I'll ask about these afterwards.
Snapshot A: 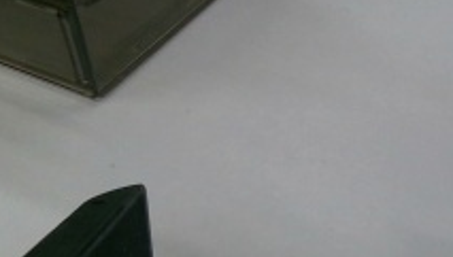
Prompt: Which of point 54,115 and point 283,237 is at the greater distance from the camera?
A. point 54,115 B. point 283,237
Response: A

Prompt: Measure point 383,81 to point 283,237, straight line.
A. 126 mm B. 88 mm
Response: B

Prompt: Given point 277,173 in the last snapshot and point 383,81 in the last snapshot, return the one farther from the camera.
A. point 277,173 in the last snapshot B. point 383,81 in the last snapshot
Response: B

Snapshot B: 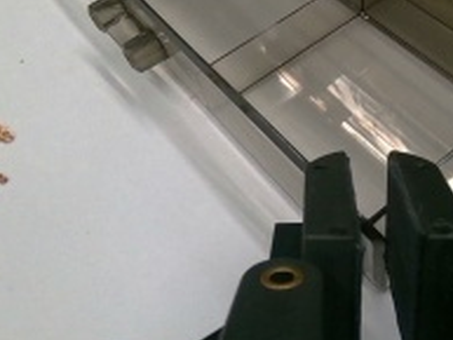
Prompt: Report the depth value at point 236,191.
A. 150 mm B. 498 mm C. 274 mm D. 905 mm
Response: A

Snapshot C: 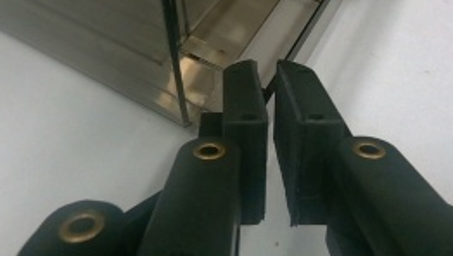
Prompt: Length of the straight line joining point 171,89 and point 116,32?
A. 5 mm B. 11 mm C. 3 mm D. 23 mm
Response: D

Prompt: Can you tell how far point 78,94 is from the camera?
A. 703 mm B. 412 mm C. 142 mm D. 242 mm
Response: C

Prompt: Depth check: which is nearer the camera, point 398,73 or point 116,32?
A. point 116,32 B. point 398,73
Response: A

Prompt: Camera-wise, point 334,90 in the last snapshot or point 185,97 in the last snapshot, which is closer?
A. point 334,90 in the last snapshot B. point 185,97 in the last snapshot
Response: B

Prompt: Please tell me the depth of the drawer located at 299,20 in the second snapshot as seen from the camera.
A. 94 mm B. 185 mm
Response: B

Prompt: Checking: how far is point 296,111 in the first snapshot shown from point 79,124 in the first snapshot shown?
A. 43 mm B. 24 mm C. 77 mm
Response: C

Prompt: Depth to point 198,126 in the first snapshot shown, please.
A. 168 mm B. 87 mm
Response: A

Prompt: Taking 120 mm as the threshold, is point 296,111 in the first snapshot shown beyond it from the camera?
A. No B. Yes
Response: B

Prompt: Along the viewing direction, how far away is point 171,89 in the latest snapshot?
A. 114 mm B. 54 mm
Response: A

